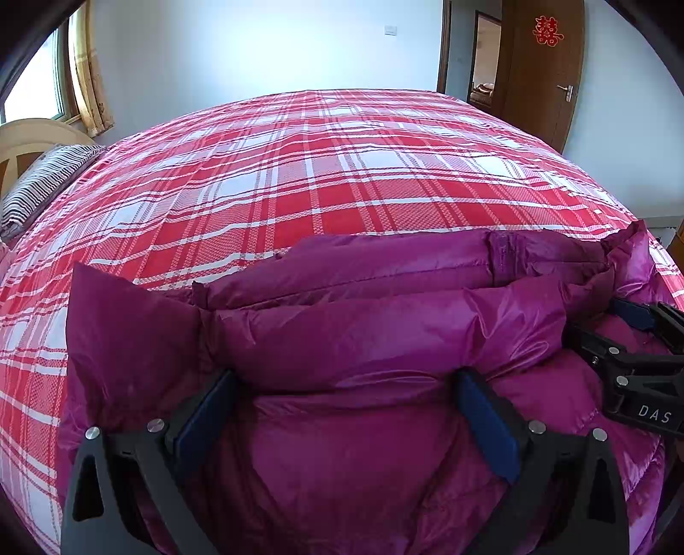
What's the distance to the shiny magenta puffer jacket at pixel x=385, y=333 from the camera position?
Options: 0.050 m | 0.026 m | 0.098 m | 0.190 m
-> 0.098 m
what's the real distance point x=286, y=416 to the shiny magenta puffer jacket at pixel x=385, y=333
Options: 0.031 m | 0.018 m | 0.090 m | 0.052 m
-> 0.052 m
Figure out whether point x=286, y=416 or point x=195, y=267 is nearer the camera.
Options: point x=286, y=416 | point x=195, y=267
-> point x=286, y=416
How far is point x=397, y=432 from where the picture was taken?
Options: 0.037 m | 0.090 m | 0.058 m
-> 0.090 m
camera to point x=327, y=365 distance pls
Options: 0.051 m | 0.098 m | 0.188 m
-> 0.098 m
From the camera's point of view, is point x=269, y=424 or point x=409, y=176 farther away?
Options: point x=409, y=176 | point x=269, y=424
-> point x=409, y=176
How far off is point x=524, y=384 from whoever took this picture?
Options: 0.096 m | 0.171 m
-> 0.096 m
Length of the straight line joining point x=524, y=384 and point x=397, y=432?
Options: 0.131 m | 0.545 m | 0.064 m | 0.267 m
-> 0.064 m
